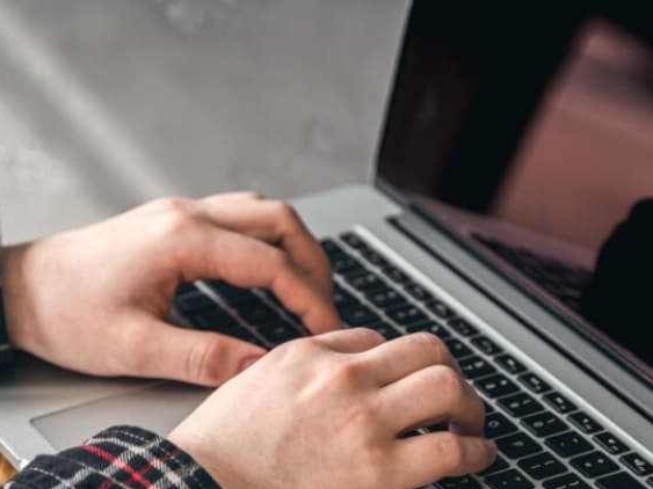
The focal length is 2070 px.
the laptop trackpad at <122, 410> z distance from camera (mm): 1034
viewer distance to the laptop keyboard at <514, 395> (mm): 1046
